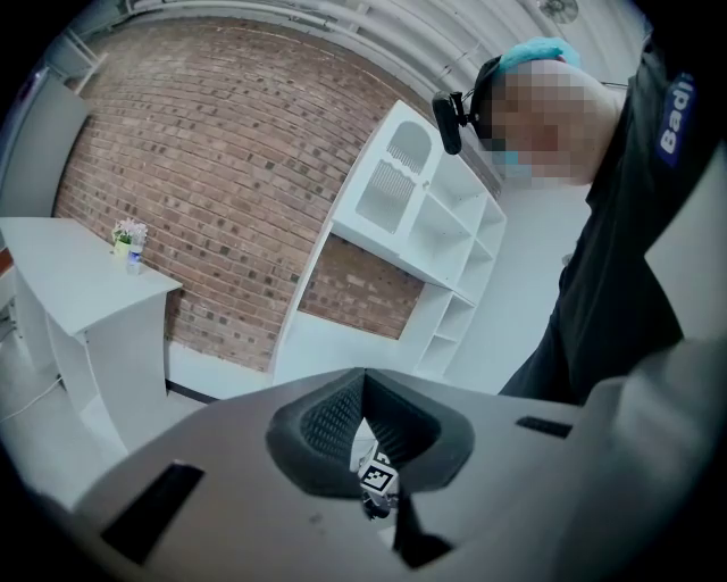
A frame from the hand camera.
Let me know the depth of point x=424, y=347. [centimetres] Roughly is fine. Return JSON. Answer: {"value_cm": 88}
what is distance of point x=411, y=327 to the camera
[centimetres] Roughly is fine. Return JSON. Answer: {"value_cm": 101}
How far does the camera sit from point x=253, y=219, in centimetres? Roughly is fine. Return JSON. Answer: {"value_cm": 72}
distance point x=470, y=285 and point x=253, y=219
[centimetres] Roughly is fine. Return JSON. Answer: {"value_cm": 133}
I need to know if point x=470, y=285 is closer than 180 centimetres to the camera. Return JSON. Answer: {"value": true}
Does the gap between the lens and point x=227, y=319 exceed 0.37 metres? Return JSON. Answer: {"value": true}
